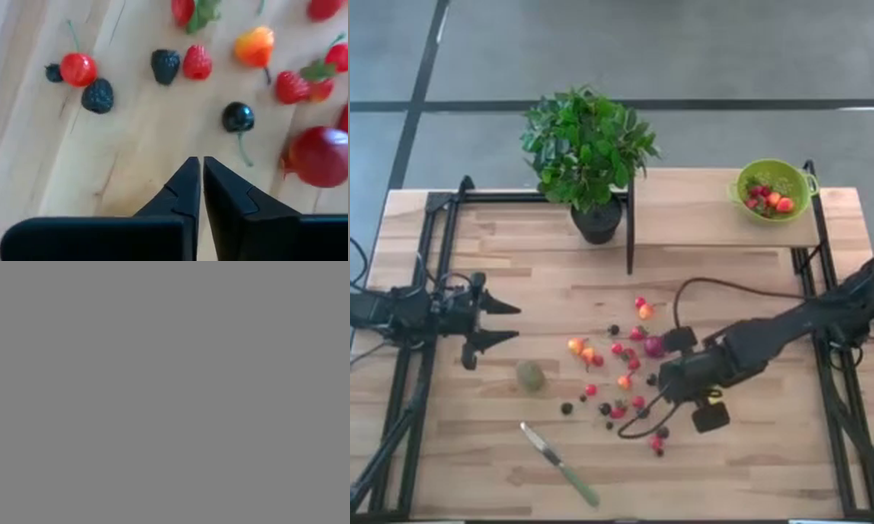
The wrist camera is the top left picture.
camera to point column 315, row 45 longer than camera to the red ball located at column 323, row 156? Yes
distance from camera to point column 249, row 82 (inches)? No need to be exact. Point column 249, row 82 sits about 8 in away.
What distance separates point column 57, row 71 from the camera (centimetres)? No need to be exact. Roughly 18 cm.
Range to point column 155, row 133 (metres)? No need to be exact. I'd estimate 0.20 m.
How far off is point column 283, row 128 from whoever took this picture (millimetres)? That's 200 mm.
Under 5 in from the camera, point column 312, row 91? No
